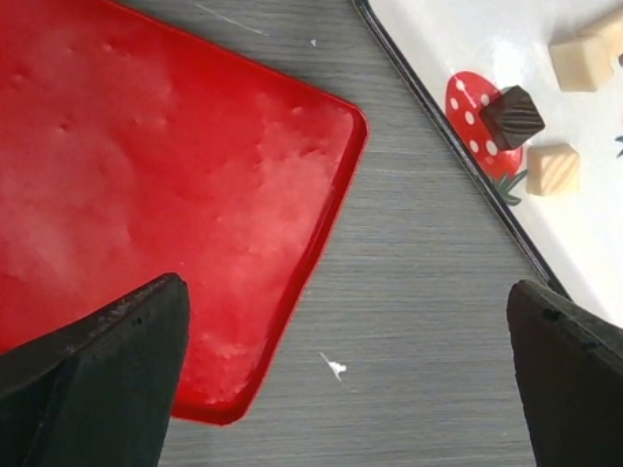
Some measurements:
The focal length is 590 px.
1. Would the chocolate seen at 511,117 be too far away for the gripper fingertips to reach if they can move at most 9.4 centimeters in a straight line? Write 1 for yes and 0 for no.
1
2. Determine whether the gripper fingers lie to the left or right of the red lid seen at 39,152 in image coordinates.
Right
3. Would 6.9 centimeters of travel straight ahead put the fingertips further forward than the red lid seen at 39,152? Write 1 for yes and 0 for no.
0
